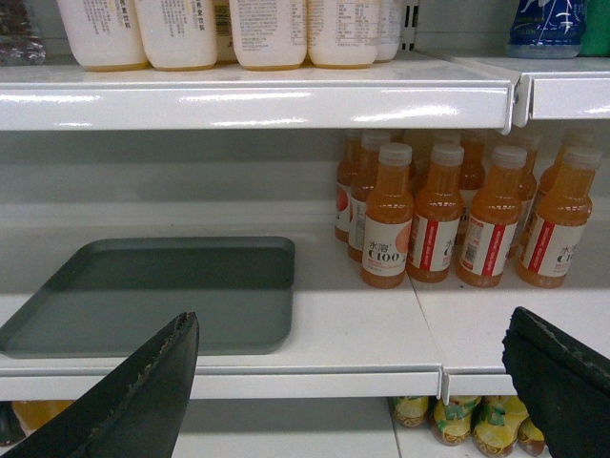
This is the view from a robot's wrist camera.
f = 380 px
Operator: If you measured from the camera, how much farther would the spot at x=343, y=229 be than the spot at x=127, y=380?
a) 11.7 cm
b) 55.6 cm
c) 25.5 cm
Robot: b
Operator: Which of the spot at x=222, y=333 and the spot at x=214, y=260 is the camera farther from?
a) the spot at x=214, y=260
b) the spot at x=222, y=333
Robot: a
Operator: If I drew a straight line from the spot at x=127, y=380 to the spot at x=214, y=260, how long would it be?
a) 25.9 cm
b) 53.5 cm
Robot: b
